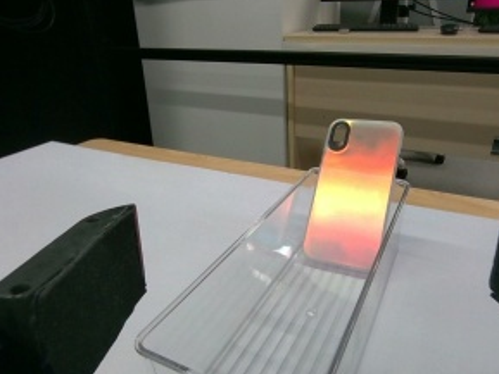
Query: Dragging the case at (353, 195) to the right in the image: away from the centre or toward the centre?
Result: away from the centre
Query: If this photo were rotated 90 degrees counterclockwise, would the case at (353, 195) end up nearer the top or bottom?
Result: top
